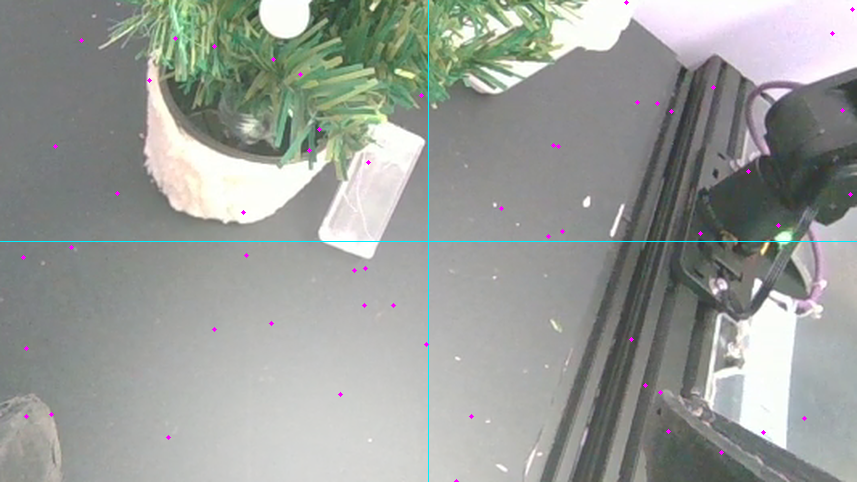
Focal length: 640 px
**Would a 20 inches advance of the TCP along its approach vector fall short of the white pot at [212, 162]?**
Nope

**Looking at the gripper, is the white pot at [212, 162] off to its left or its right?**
Left

